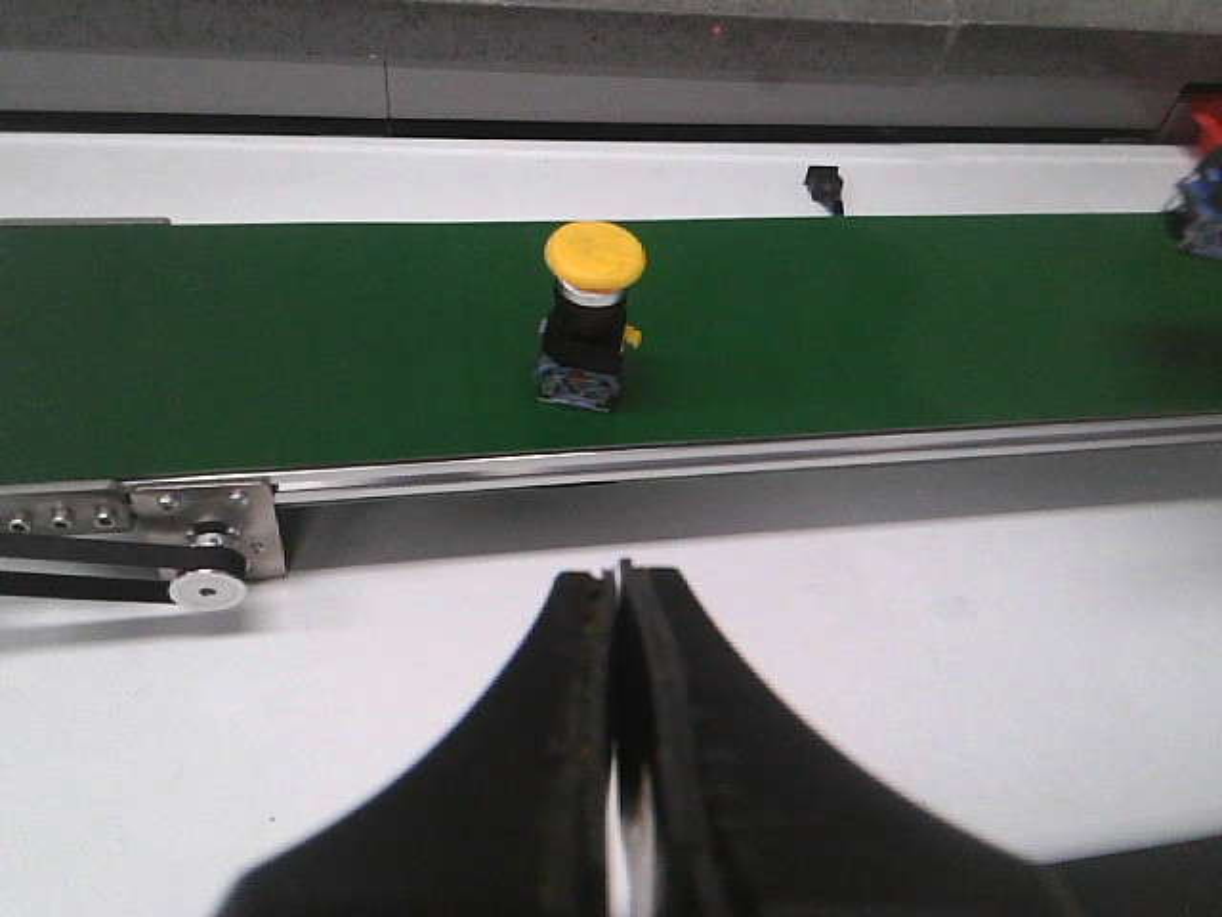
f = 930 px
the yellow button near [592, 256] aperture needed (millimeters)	37
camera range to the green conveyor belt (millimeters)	388
